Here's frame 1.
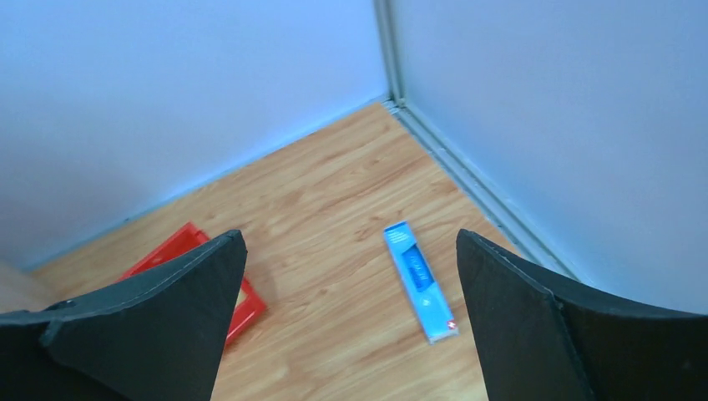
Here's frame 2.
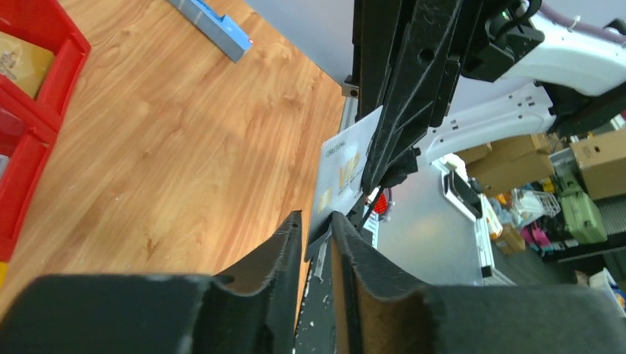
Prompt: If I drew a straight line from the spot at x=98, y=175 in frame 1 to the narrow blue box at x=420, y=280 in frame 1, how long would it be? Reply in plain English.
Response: The estimated distance from the narrow blue box at x=420, y=280 in frame 1 to the spot at x=98, y=175 in frame 1 is 594 mm.

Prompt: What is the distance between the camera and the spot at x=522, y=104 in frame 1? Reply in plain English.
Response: Seen from the camera, the spot at x=522, y=104 in frame 1 lies at a depth of 436 mm.

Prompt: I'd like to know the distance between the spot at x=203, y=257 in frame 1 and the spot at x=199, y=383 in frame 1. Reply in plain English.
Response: distance from the spot at x=203, y=257 in frame 1 to the spot at x=199, y=383 in frame 1 is roughly 38 mm

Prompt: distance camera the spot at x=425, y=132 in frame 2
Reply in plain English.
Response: The camera is separated from the spot at x=425, y=132 in frame 2 by 221 mm.

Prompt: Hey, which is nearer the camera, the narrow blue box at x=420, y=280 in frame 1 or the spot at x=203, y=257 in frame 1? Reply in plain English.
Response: Of the narrow blue box at x=420, y=280 in frame 1 and the spot at x=203, y=257 in frame 1, the one in front from the camera's view is the spot at x=203, y=257 in frame 1.

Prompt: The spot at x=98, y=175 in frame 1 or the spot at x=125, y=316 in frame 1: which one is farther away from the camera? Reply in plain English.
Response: Between the spot at x=98, y=175 in frame 1 and the spot at x=125, y=316 in frame 1, the one lying at greater depth is the spot at x=98, y=175 in frame 1.

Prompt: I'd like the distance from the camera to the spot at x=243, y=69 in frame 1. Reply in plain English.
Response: The z-distance from the camera to the spot at x=243, y=69 in frame 1 is 626 mm.

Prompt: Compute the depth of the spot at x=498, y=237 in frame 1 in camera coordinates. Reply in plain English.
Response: The camera is separated from the spot at x=498, y=237 in frame 1 by 502 mm.

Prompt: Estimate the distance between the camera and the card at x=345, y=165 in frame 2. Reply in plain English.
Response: In camera coordinates, the card at x=345, y=165 in frame 2 has a depth of 154 mm.

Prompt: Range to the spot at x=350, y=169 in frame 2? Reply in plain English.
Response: The estimated depth of the spot at x=350, y=169 in frame 2 from the camera is 162 mm.

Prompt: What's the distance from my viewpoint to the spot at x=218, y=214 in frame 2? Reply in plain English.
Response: From the lens, the spot at x=218, y=214 in frame 2 is about 407 mm away.

